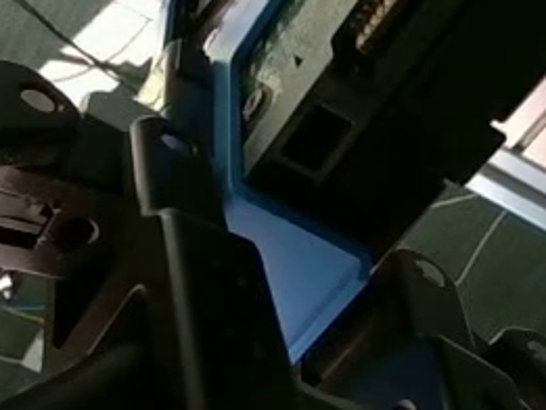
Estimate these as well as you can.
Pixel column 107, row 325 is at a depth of 99 mm.
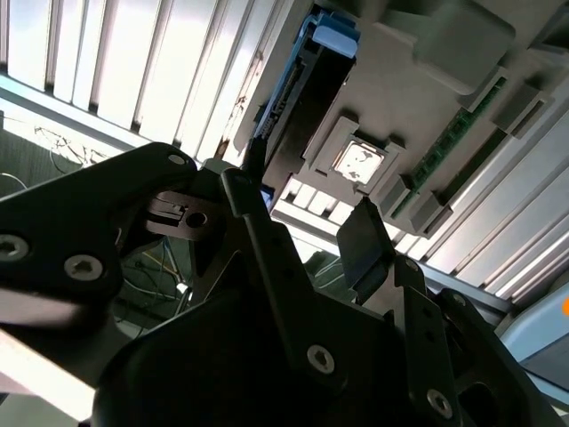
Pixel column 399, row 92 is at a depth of 279 mm.
